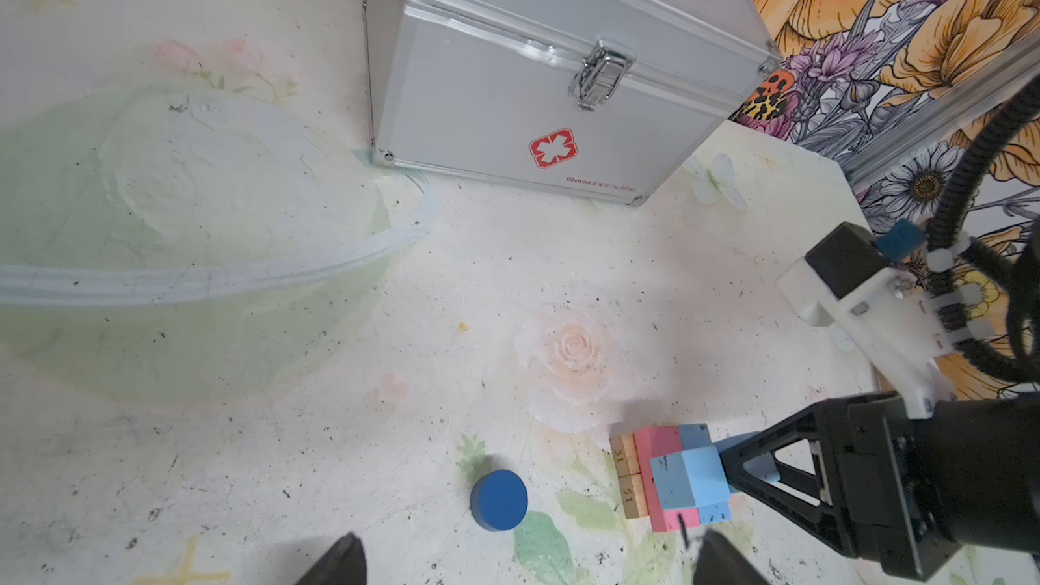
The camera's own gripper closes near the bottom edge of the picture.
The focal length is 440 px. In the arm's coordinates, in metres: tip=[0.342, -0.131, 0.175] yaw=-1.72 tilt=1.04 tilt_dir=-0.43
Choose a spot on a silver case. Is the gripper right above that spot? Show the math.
Silver case: at (486, 27)
Going straight down, the gripper lands at: (393, 573)
Error right in the image ≈ -0.007 m (measured parallel to the ground, though from here the point appears right of the landing spot)
Error up in the image ≈ 0.243 m
Image right, in the arm's axes = (cos(yaw), sin(yaw)) = (cos(-1.72), sin(-1.72)) = (-0.149, -0.989)
Image up, in the arm's axes = (-sin(yaw), cos(yaw)) = (0.989, -0.149)
Move = error right × image right + error up × image up = -0.007 × (-0.149, -0.989) + 0.243 × (0.989, -0.149) = (0.241, -0.029) m
Goal = tip + move = (0.342, -0.131) + (0.241, -0.029) = (0.583, -0.160) m
Distance to move = √(0.241² + (-0.029)²) = 0.243 m
Lined up (within 0.02 m)? 0.243 ≥ 0.02, so no
